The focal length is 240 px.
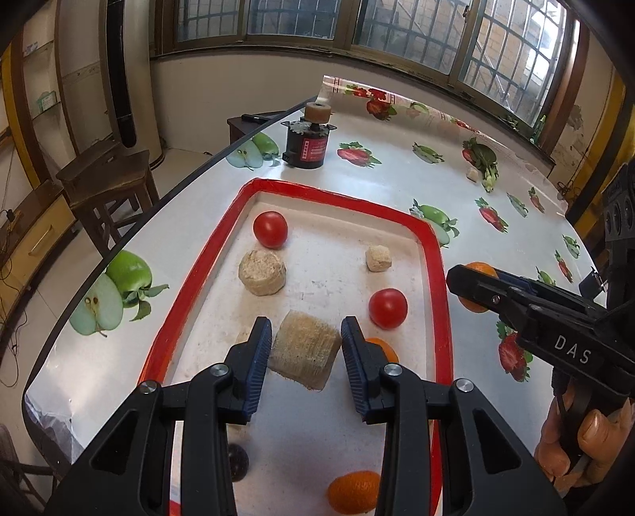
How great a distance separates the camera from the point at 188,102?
1.355 m

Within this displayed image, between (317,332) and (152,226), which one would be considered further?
(152,226)

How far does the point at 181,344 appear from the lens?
158mm

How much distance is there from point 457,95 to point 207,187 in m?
1.322

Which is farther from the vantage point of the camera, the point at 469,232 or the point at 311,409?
the point at 469,232

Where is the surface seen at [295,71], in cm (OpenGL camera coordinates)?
(-5.8, 106.1, -107.5)

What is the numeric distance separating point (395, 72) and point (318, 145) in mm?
1112

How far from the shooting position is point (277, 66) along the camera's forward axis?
1.068 m

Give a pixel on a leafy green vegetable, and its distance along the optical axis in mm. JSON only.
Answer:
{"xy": [484, 163], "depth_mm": 442}

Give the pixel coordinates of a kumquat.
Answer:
[353,492]

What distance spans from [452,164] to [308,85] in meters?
1.073

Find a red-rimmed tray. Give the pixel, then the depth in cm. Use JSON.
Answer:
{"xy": [395, 215], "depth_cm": 24.9}

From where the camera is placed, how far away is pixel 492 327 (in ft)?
0.674

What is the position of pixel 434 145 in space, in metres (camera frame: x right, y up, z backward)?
(0.314, 0.280, -0.486)

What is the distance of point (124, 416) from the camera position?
0.049 metres

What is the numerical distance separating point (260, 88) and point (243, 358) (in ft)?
5.173

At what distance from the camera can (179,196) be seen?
230 mm

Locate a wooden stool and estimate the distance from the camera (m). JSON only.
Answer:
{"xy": [107, 179], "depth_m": 0.724}

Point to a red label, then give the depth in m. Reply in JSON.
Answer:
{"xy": [308, 147], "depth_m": 0.302}

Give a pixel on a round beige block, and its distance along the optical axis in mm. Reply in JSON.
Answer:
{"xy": [262, 272], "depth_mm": 180}

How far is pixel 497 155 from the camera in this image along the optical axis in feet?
1.489

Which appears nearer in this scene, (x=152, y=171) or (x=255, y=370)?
(x=255, y=370)

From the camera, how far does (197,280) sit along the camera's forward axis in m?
0.176
